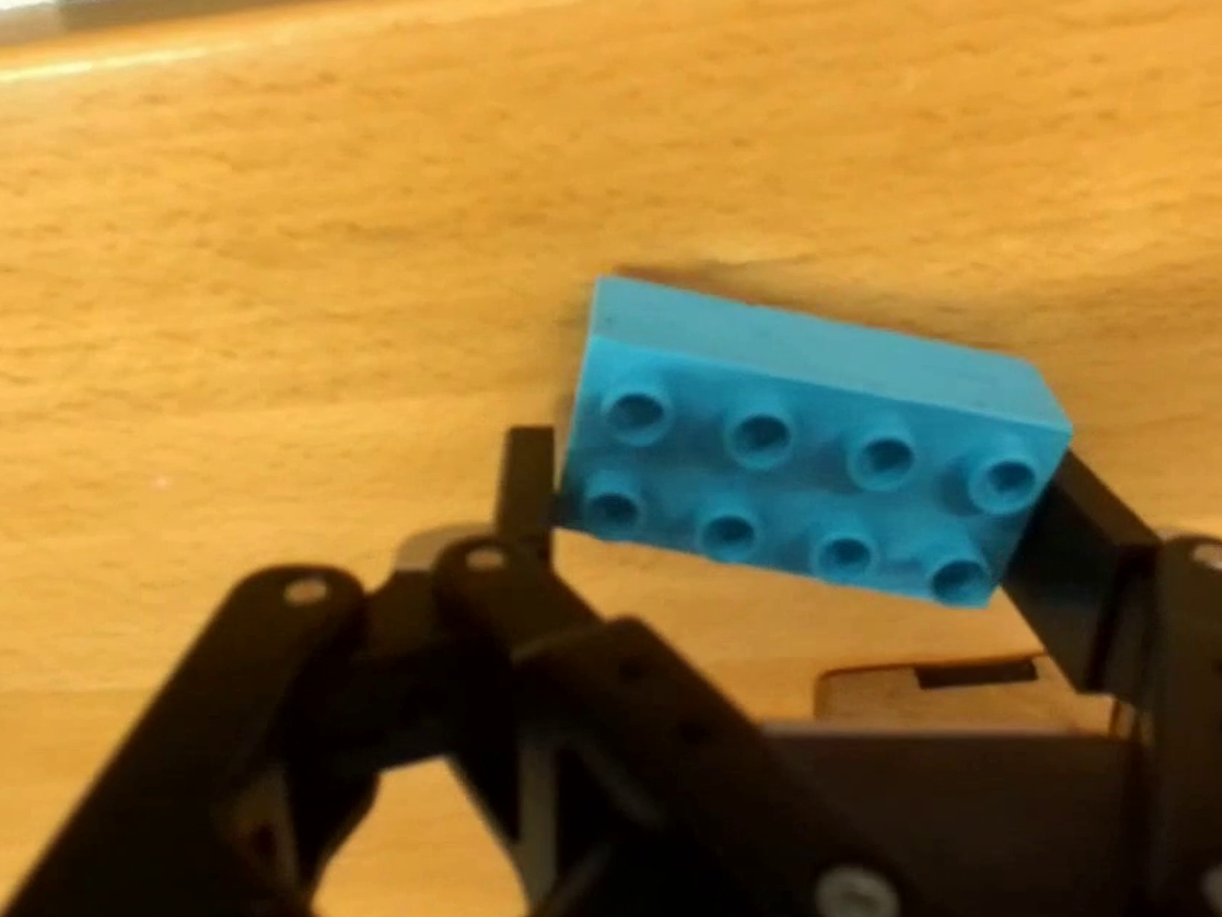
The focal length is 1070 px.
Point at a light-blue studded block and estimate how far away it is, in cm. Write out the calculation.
Pixel: (816, 470)
Edge pixels: (575, 400), (1043, 494)
Size in pixels = √((1043 − 575)² + (494 − 400)²) = 477 px
True size ≈ 6.5 cm
Depth = focal length × true size ÷ size in pixels = 1070 × 6.5 ÷ 477 = 14.6 cm
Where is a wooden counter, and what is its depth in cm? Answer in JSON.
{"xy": [158, 273], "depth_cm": 16.6}
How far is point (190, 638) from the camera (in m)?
0.21
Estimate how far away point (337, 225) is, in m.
0.16
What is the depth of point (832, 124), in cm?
14.7
